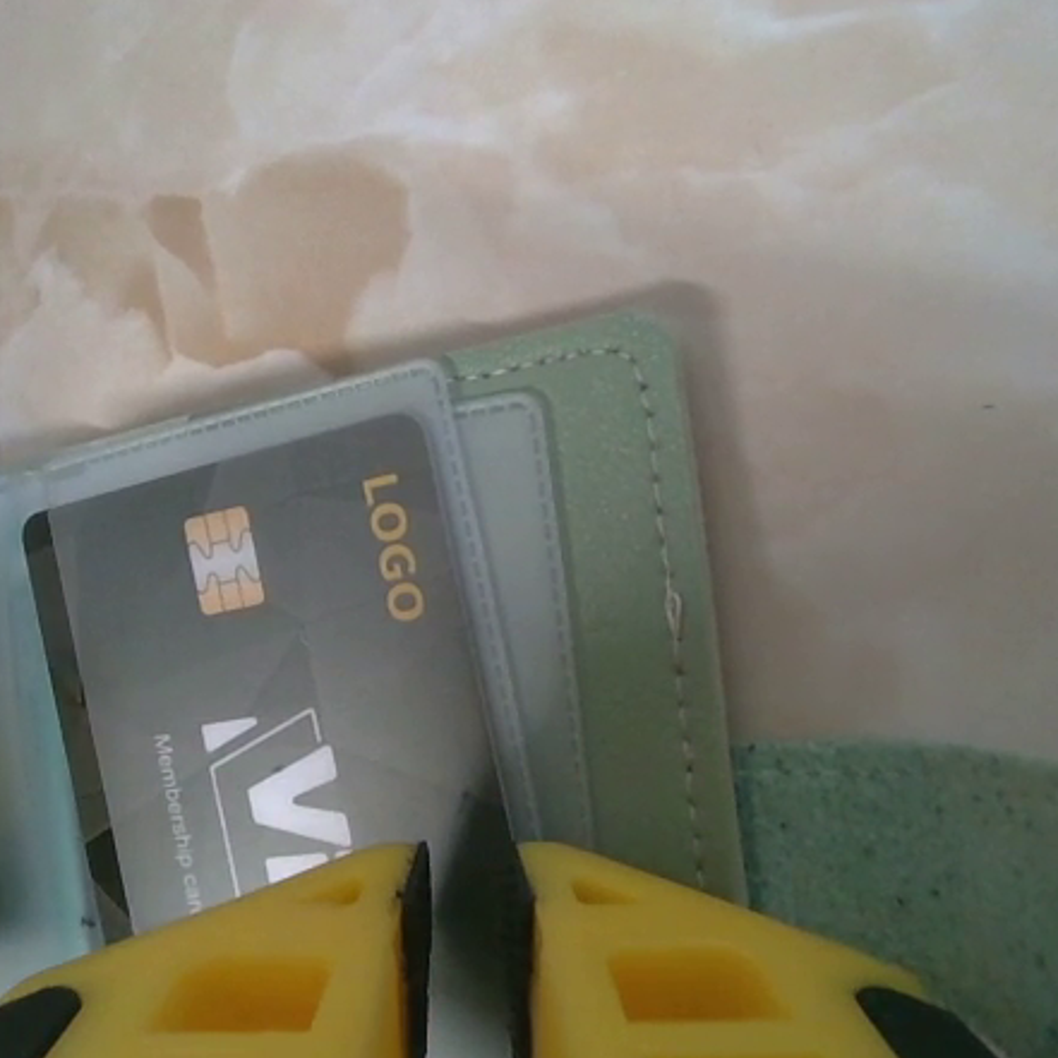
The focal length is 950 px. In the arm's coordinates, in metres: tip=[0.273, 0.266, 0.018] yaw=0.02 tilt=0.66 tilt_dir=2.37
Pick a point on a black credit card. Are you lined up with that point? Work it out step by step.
Black credit card: at (277, 716)
Where the gripper would land if lowered straight down: (477, 886)
Offset right in the image: about -0.024 m
Offset up in the image: about 0.015 m
Image right, in the arm's axes = (cos(yaw), sin(yaw)) = (cos(0.02), sin(0.02)) = (1.000, 0.020)
Image up, in the arm's axes = (-sin(yaw), cos(yaw)) = (-0.020, 1.000)
Move = offset right * image right + offset up * image up = -0.024 * (1.000, 0.020) + 0.015 * (-0.020, 1.000) = (-0.024, 0.015) m
New position = tip + move = (0.273, 0.266) + (-0.024, 0.015) = (0.249, 0.281) m
Length of the move = sqrt((-0.024)^2 + 0.015^2) = 0.028 m
Lined up (within 0.02 m)? 0.028 >= 0.02, so no
